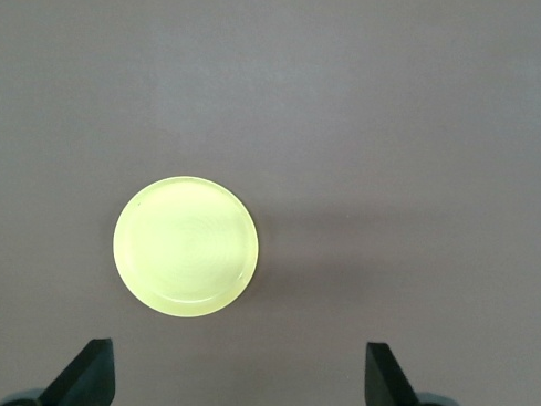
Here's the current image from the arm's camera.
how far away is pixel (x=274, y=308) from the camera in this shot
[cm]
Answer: 58.3
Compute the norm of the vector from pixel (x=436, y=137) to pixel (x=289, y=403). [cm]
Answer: 41.5
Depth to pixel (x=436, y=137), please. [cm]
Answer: 55.3
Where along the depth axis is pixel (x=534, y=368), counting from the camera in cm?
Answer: 59.8
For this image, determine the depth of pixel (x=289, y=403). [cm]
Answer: 60.3
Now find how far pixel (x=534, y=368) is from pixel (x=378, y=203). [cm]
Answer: 32.8
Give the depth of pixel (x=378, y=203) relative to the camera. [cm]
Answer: 56.4
